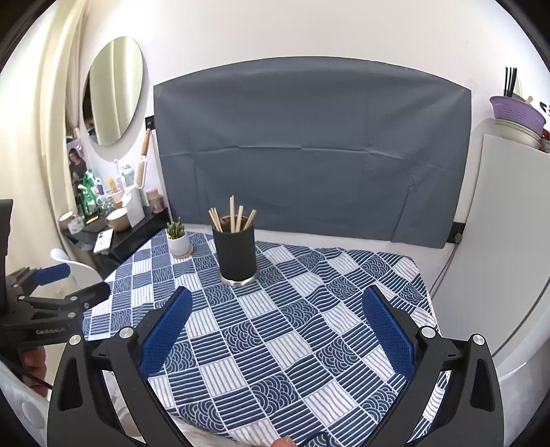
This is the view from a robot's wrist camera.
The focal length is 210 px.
depth difference (the small potted cactus located at (177, 239) farther than the spot at pixel (348, 388))	33 cm
spatial distance the small potted cactus located at (177, 239) to the black cylindrical holder located at (237, 253)	24 cm
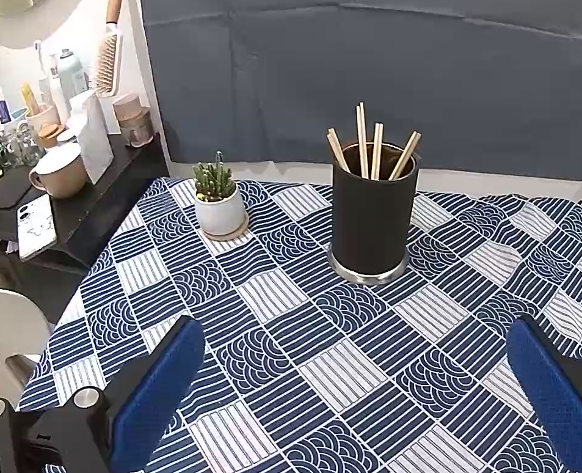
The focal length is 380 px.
depth difference (the spot at pixel (119, 260) farther than the black cylindrical holder located at (374, 216))	13 cm
spatial distance the hanging hairbrush located at (109, 42) to the grey cloth located at (416, 24)	53 cm
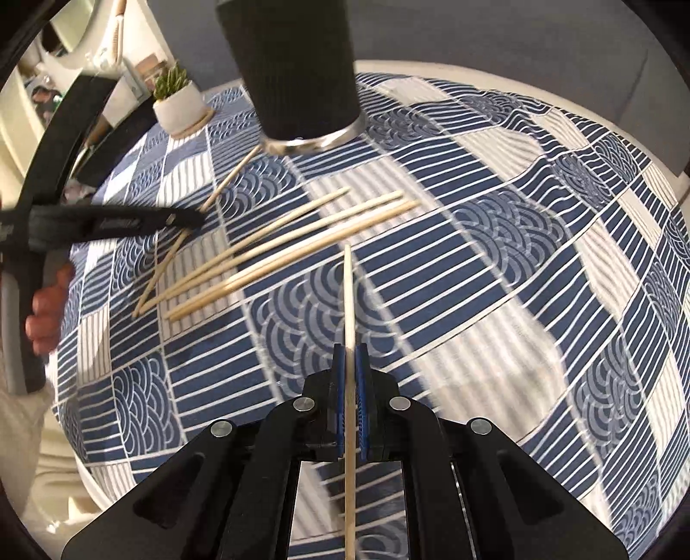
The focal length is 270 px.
spatial distance the spot at pixel (152, 244) to the blue patterned cloth located at (496, 267)	29 cm
